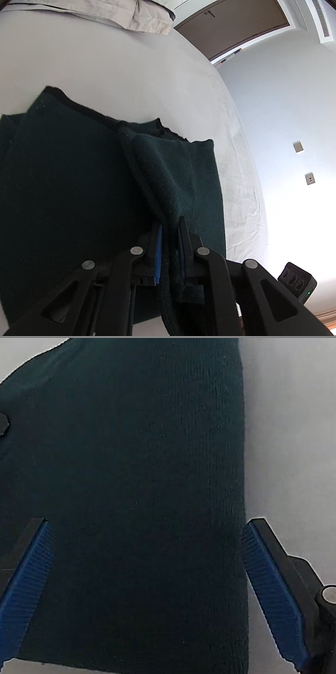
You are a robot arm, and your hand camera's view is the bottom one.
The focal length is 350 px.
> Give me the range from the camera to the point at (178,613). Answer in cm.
12.1
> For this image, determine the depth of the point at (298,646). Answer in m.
0.070
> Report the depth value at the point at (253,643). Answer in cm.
13.4
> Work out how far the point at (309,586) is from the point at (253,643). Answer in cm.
6.3
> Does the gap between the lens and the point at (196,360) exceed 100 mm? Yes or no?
yes
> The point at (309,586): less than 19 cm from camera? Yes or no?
yes
